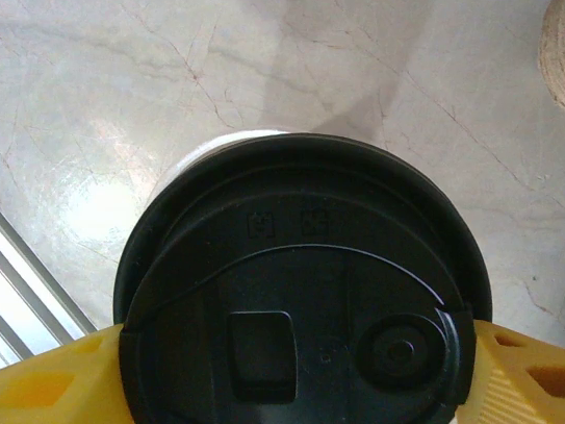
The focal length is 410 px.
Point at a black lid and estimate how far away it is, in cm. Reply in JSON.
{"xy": [302, 278], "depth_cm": 8.0}
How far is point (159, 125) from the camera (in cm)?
23.9
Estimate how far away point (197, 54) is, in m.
0.232
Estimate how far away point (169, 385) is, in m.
0.084
